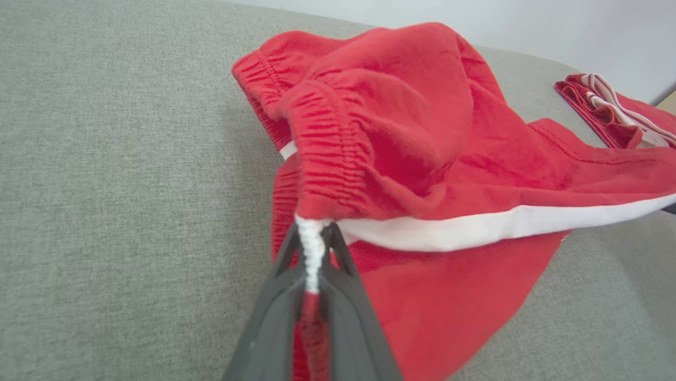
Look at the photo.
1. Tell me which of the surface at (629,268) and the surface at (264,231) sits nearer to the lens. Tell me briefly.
Going with the surface at (264,231).
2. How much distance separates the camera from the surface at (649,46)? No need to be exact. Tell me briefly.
Depth: 0.91 metres.
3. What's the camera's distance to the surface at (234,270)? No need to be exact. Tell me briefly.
Close to 0.13 metres.
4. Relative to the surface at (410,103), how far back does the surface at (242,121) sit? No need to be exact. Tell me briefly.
Roughly 0.06 metres farther from the camera.
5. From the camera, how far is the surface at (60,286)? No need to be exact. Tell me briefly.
Roughly 0.10 metres from the viewpoint.
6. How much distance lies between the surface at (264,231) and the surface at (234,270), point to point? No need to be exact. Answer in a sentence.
It comes to 0.02 metres.
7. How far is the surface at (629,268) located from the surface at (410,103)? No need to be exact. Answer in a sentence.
My estimate is 0.23 metres.
